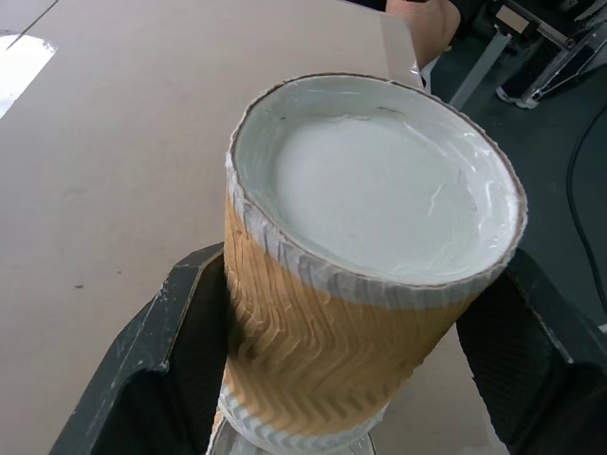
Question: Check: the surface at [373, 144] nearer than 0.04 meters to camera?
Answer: no

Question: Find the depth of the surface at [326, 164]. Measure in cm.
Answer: 7.5 centimeters

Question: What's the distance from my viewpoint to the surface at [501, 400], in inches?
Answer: 2.8 inches

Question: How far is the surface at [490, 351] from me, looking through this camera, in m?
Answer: 0.074 meters

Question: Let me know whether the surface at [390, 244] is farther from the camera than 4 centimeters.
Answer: yes

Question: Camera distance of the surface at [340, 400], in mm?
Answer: 76 millimeters

